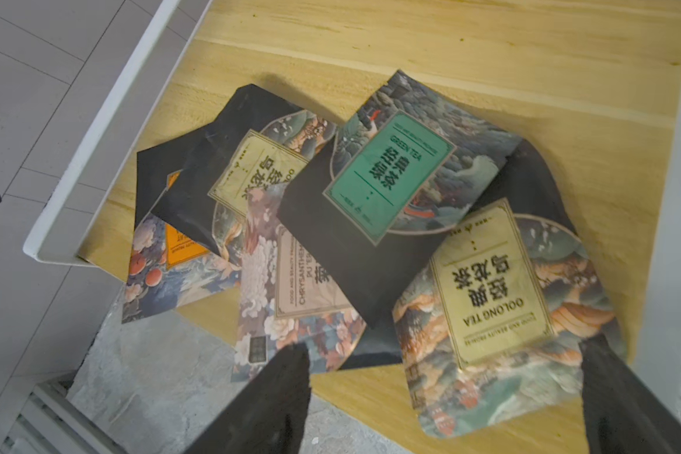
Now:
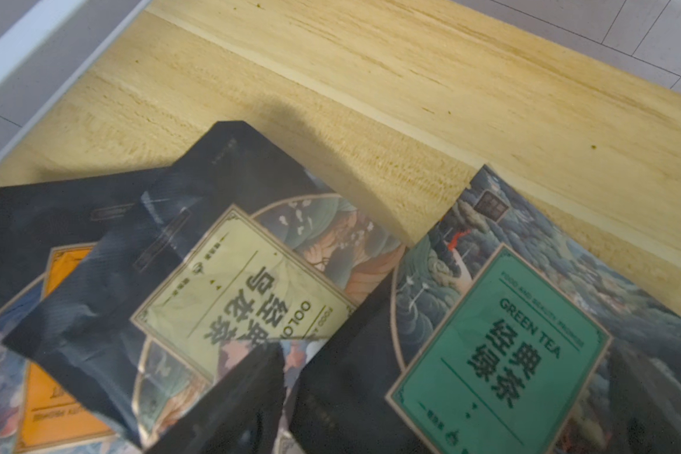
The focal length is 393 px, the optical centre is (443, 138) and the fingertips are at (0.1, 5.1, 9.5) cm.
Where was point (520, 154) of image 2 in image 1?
[413, 58]
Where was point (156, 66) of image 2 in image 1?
[204, 68]
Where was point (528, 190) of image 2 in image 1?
[421, 78]
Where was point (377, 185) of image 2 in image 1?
[328, 100]
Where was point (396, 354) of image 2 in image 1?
[334, 179]
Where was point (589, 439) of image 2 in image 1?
[431, 198]
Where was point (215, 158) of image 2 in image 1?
[238, 106]
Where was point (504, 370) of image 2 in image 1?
[389, 172]
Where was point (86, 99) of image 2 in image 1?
[172, 97]
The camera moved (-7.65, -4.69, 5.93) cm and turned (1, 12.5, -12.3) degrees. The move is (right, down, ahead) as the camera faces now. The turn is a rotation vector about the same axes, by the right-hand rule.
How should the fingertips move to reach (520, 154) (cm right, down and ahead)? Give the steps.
In image 1: (413, 58)
Lens distortion: small
Without the rotation = (413, 58) rotated by (-1, -12.5, 12.3) degrees = (343, 48)
Disparity in x = 343 - 520 = -177 px
Pixels from centre = 343 - 443 = -100 px
Depth = (focal length × move right - pixels from centre × move ahead) / disparity = (393 × (-7.65) - (-100) × 5.93) / (-177) = (-3006.45 - (-593)) / (-177) = -2413.45 / (-177) = 13.6 cm
Right of the camera = (x - centre x) × depth / focal length = (520 - 443) × 13.6 / 393 = 2.7 cm
Down from the camera = (y - centre y) × depth / focal length = (154 - 138) × 13.6 / 393 = 0.6 cm
Offset = (right, down, depth) - fingertips = (2.7, 0.6, 13.6) - (0.1, 5.1, 9.5) = (2.6, -4.5, 4.1) cm
If I closed now, would that point be between the fingertips? no
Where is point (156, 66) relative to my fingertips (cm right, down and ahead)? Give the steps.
In image 1: (204, 68)
Lens distortion: small
Without the rotation = (204, 68) rotated by (-1, -12.5, 12.3) degrees = (94, -5)
Disparity in y = -5 - 66 = -71 px
Pixels from centre = -5 - 138 = -143 px
Depth = (focal length × move down - pixels from centre × move ahead) / disparity = (393 × (-4.69) - (-143) × 5.93) / (-71) = (-1843.17 - (-847.99)) / (-71) = -995.18 / (-71) = 14.0 cm
Right of the camera ≈ -10.2 cm
Down from the camera ≈ -2.4 cm
Offset = (right, down, depth) - fingertips = (-10.2, -2.4, 14.0) - (0.1, 5.1, 9.5) = (-10.3, -7.5, 4.5) cm
If I closed now, would that point be between the fingertips? no
